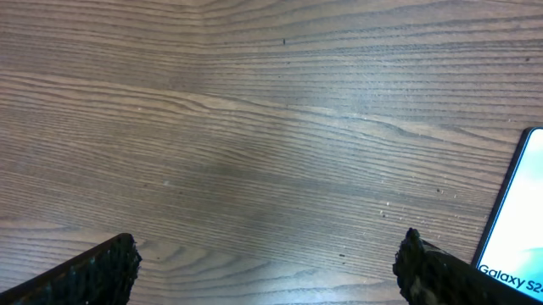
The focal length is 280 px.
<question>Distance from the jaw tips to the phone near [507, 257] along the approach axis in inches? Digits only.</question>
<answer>4.8</answer>
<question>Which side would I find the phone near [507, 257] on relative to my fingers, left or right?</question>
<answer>right</answer>
